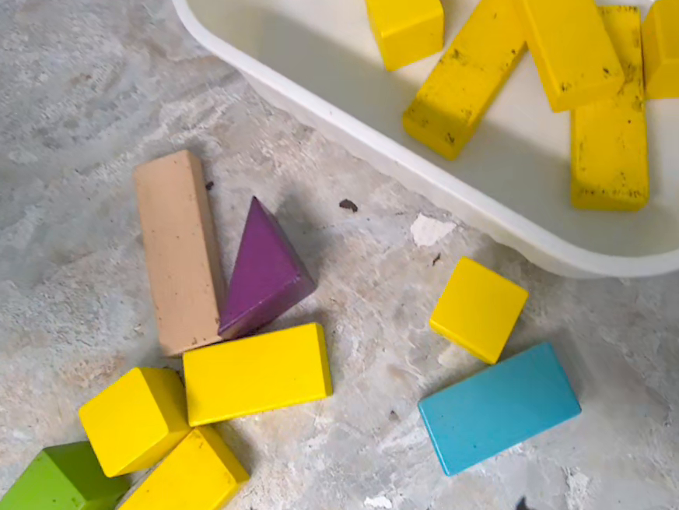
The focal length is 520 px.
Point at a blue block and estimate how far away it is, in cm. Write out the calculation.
Location: (516, 399)
Opposite edges: (432, 440), (565, 375)
Apparent size = √((565 − 432)² + (440 − 375)²) = 148 px
Physical size ≈ 5.9 cm
Depth = focal length × physical size / apparent size = 520 × 5.9 / 148 = 20.7 cm
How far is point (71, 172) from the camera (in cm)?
27.6
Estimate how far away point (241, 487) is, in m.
0.220
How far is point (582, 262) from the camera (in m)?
0.174
